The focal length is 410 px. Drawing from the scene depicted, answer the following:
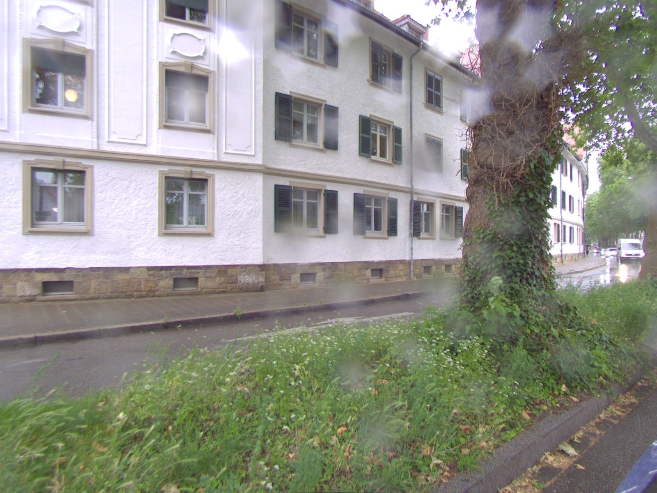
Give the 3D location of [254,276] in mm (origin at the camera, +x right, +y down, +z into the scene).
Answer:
(-2293, 901, 12703)

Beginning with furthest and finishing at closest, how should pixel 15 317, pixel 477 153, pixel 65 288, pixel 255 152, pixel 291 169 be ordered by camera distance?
pixel 291 169
pixel 255 152
pixel 65 288
pixel 15 317
pixel 477 153

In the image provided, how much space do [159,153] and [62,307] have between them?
15.1 ft

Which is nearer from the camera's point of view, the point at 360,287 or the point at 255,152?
the point at 255,152

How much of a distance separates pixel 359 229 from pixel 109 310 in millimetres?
8926

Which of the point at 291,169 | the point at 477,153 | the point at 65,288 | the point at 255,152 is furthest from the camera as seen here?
the point at 291,169

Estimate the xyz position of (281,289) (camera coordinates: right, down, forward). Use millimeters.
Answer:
(-1516, 1338, 13215)

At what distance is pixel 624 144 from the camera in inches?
720

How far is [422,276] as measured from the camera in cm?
1807

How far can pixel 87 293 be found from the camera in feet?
36.0

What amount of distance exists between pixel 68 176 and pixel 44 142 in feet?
3.48

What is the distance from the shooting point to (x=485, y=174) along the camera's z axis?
4.80 meters

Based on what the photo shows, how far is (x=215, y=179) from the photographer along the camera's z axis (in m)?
12.3

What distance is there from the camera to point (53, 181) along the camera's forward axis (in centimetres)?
1125

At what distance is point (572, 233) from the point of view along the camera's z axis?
125 ft

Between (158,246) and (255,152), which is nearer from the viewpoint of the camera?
(158,246)

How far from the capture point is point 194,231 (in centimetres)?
1199

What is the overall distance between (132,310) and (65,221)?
150 inches

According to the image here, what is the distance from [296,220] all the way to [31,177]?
25.1 feet

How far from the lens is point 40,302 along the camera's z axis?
34.3 ft

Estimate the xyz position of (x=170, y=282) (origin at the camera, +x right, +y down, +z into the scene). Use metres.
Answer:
(-4.51, 0.98, 11.78)

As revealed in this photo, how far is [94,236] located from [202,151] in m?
3.68

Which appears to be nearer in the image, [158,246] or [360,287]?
[158,246]
